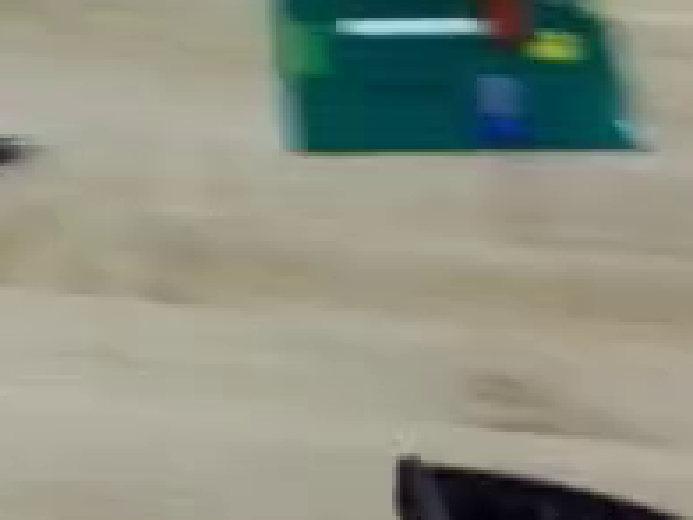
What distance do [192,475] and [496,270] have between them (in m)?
0.17

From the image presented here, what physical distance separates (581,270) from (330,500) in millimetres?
161

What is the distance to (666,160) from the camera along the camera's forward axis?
0.64 metres

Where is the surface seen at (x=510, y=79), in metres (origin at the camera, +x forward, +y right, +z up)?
(0.649, 0.075, 0.084)

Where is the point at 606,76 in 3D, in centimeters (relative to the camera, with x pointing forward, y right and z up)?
(66.1, 12.0, 8.6)

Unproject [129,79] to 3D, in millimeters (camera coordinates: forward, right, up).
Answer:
(621, -104, 87)

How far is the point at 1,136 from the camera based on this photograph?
592mm

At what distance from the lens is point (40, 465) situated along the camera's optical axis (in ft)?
1.67

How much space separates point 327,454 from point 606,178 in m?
0.20

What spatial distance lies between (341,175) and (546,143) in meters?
0.10

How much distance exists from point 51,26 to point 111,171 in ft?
0.30

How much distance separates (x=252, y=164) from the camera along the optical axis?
0.60m

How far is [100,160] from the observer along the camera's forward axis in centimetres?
59.3

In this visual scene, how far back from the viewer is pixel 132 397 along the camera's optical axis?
53.2 centimetres

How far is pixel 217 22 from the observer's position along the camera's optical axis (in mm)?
646

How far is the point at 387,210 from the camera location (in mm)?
603

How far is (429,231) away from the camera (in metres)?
0.60

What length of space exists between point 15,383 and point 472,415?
0.19 meters
